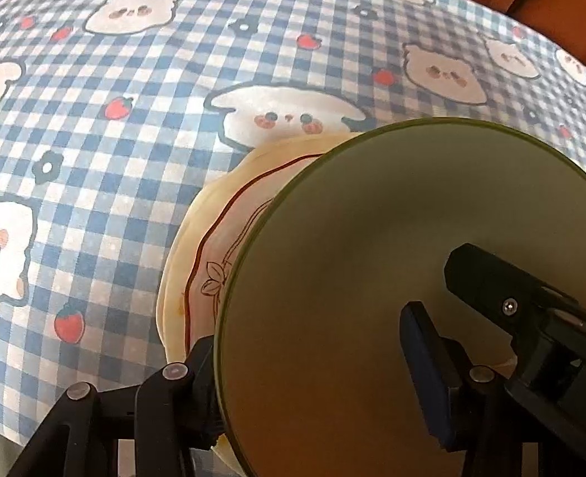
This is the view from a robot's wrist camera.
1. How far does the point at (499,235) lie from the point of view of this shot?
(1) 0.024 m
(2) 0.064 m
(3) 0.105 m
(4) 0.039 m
3
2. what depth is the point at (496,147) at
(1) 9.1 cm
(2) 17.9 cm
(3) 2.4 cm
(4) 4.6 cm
1
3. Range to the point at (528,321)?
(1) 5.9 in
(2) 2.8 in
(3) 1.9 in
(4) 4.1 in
2
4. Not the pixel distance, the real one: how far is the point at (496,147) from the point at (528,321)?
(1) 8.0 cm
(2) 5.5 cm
2
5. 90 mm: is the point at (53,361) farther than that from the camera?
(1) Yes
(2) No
1
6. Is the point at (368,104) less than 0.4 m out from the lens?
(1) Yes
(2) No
1
